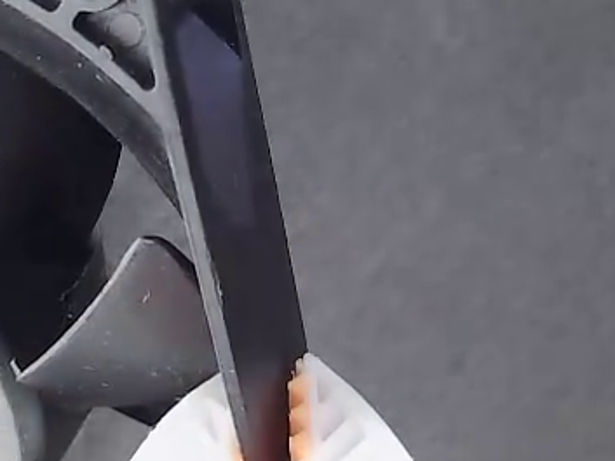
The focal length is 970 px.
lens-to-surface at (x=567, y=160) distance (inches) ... 10.1
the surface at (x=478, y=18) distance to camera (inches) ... 10.2
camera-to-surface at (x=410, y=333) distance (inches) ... 10.9
